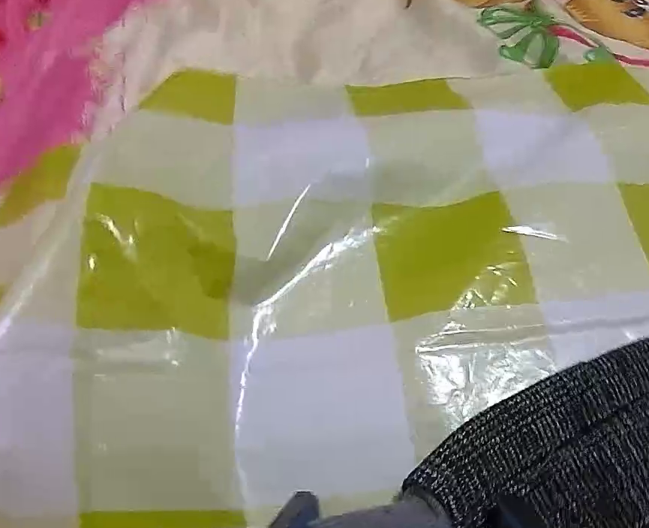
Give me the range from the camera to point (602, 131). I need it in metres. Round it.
The depth is 0.25 meters.
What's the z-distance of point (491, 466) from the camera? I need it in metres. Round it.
Looks like 0.14 meters.
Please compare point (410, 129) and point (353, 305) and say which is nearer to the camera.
Point (353, 305) is closest.
